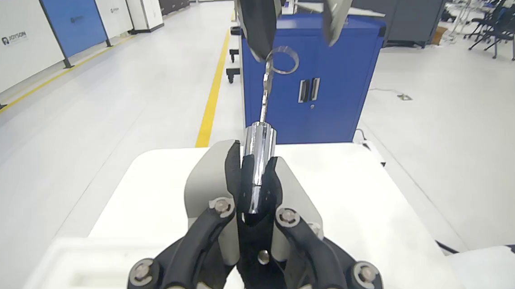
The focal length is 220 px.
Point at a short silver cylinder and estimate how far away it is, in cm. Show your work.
Pixel: (260, 135)
Opposite edges: (252, 213), (262, 122)
Span in the image = √((262 − 252)² + (213 − 122)²) = 92 px
True span ≈ 5.0 cm
Distance = focal length × true span / span in the image = 220 × 5.0 / 92 = 12.0 cm
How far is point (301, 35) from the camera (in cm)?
88.7
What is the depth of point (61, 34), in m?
3.095
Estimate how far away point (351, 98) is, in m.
1.102
